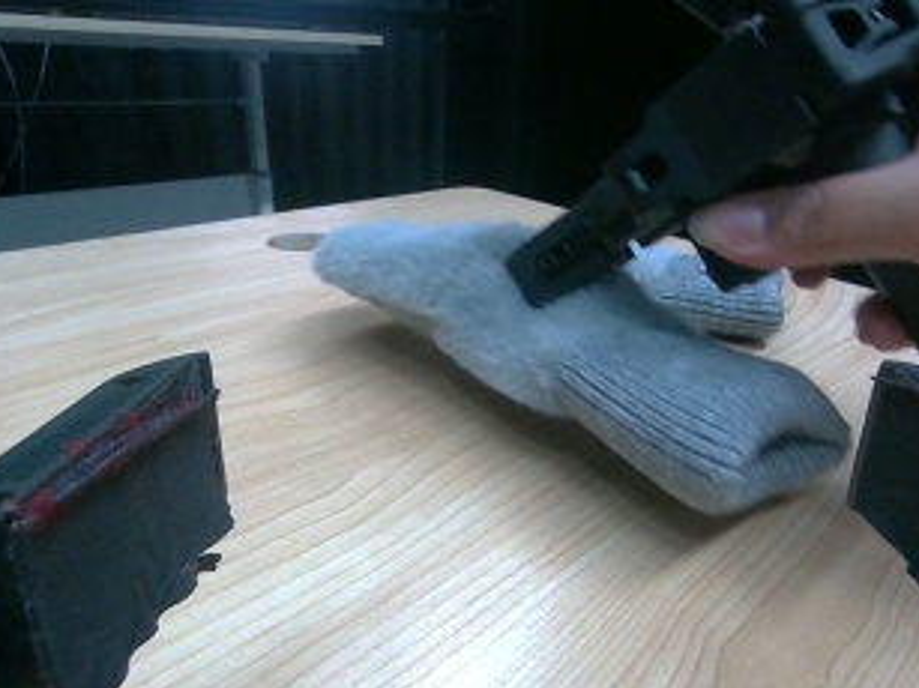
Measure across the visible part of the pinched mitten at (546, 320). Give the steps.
Real size ≈ 19.1 cm
Endpoints: (383, 224), (813, 479)
Size in the image = √((813 - 383)² + (479 - 224)²) = 500 px
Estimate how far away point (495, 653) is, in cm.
15.9
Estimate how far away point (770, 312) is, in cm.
32.5
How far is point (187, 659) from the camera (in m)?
0.153
